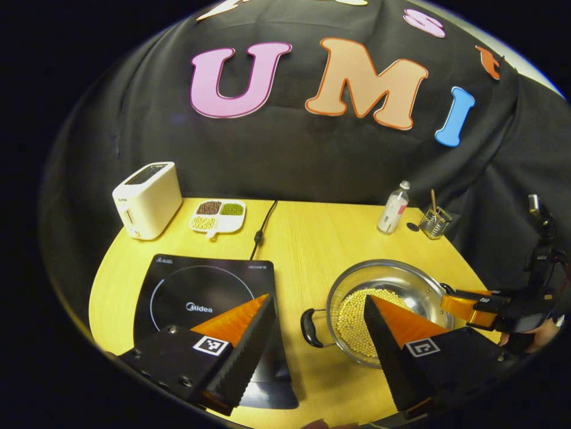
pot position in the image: [354, 324]
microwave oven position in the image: Not visible.
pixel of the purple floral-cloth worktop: Can't see any purple floral-cloth worktop.
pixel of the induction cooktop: [202, 292]
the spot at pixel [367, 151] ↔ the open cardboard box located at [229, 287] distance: Not in the image.
